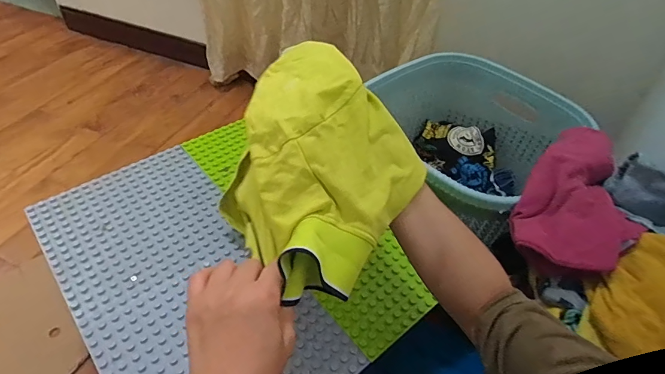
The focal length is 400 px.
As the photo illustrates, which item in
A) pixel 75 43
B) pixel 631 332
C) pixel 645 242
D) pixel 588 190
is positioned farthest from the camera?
pixel 75 43

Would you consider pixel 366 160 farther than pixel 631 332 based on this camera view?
No

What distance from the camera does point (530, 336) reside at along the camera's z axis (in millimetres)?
357

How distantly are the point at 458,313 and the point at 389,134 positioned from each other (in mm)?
203

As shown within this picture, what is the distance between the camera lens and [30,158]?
1105 mm

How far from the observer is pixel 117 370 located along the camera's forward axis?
1.548ft

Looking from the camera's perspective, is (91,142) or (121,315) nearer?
(121,315)

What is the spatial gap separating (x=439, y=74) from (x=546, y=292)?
600mm

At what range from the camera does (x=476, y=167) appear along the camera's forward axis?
0.952m

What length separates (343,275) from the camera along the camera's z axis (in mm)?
367

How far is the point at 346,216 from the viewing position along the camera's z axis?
15.04 inches

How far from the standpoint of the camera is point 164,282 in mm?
554

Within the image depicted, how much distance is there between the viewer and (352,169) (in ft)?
1.285

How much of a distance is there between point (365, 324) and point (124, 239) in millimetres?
370

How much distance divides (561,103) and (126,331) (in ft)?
2.876

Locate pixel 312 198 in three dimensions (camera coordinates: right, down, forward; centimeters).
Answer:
(-1.9, 1.1, 37.6)

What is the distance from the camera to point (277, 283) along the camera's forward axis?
0.312 metres

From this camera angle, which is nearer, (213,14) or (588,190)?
(588,190)

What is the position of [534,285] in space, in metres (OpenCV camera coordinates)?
(0.322, 0.157, 0.638)

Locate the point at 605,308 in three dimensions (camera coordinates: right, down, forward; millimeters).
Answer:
(357, 159, 523)

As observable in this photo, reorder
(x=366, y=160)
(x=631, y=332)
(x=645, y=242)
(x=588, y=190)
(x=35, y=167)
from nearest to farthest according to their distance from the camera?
(x=366, y=160)
(x=631, y=332)
(x=645, y=242)
(x=588, y=190)
(x=35, y=167)

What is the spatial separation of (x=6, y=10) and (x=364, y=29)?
153.9cm

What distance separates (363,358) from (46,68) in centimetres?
146.7
